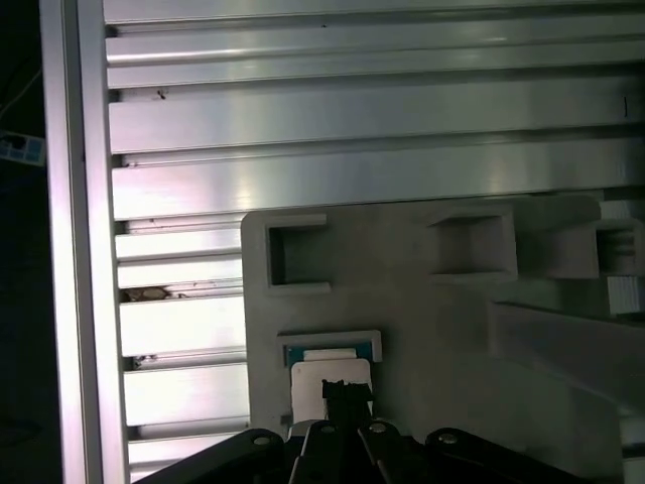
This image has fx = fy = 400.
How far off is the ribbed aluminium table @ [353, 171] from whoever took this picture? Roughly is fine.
24 cm

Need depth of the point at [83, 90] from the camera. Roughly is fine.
24 cm

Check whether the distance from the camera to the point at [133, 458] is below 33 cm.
yes

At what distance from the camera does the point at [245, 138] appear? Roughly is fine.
24 cm

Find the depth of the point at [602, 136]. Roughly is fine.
25 cm

